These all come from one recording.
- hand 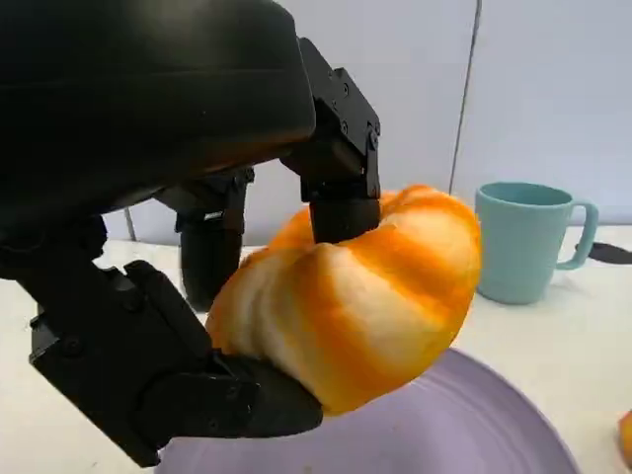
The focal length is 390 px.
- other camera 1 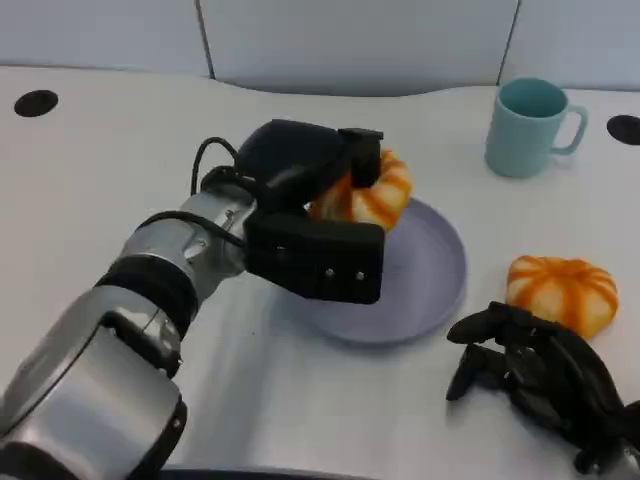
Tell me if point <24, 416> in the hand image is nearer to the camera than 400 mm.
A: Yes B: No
A
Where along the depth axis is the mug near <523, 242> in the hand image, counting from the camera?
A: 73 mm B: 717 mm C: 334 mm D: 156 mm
C
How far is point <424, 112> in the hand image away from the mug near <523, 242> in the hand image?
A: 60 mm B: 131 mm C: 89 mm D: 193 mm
D
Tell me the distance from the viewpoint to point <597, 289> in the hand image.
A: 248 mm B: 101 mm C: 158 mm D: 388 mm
D
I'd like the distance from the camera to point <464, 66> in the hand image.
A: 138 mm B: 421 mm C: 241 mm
B
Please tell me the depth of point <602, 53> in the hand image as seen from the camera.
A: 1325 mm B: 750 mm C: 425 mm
C
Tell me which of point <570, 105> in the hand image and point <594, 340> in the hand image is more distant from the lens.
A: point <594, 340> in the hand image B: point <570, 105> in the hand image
B
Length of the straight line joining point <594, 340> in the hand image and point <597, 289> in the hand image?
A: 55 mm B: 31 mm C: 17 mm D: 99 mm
D
